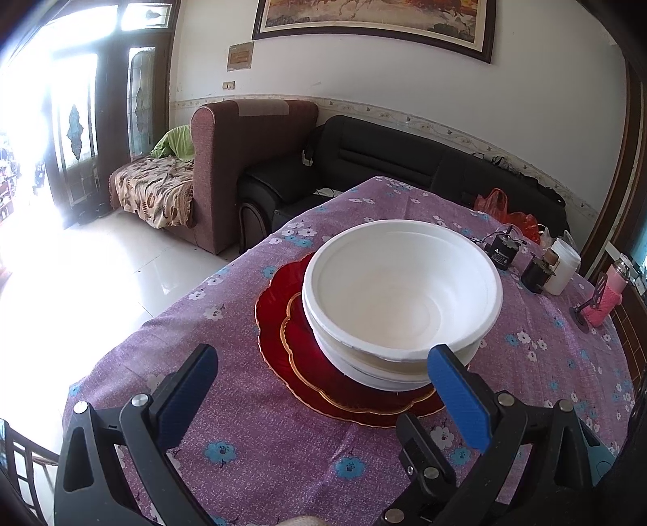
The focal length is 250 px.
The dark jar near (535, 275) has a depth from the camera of 0.36 meters.
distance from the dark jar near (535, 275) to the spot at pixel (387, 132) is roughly 1.36 meters
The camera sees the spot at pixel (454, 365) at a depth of 0.09 meters.
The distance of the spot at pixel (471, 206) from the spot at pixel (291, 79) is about 1.67 meters.
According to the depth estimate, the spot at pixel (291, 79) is 1.57 meters from the camera.
